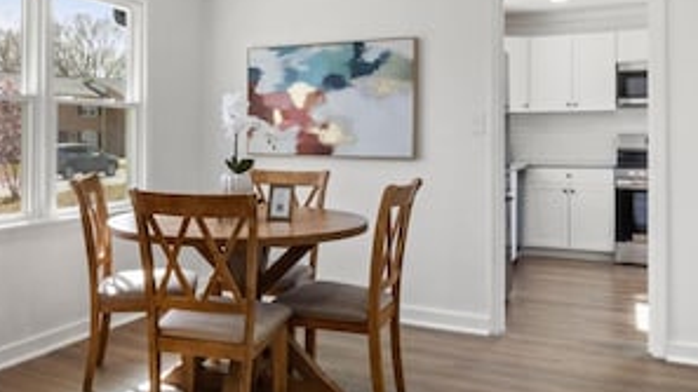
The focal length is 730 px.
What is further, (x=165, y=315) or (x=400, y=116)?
(x=400, y=116)

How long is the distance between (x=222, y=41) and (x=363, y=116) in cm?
124

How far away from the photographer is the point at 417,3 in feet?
14.9

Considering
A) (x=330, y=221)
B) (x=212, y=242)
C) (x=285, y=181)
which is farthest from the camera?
(x=285, y=181)

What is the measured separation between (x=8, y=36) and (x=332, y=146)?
2.15 meters

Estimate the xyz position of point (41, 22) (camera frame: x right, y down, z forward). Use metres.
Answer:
(-1.65, -0.93, 3.62)

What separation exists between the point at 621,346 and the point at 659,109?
1325 mm

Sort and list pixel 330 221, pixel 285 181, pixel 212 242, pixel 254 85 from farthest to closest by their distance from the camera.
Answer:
pixel 254 85 → pixel 285 181 → pixel 330 221 → pixel 212 242

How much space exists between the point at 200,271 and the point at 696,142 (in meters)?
3.24

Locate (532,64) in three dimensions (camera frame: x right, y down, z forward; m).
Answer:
(1.73, -1.29, 7.23)

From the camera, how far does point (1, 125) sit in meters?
3.51

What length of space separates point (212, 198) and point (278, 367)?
0.88 meters

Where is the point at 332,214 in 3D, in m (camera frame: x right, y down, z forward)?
(-0.09, 0.08, 3.56)

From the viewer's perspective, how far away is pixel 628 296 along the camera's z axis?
220 inches

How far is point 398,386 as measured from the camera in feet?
11.1

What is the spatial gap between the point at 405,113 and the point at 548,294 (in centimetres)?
192

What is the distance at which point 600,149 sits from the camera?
7.41 m

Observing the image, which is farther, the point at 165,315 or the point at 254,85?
the point at 254,85

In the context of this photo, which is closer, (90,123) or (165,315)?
(165,315)

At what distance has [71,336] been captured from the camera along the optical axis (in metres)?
3.97

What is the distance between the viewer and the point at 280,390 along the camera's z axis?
308 cm

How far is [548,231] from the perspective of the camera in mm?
7243

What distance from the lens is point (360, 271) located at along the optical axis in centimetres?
486
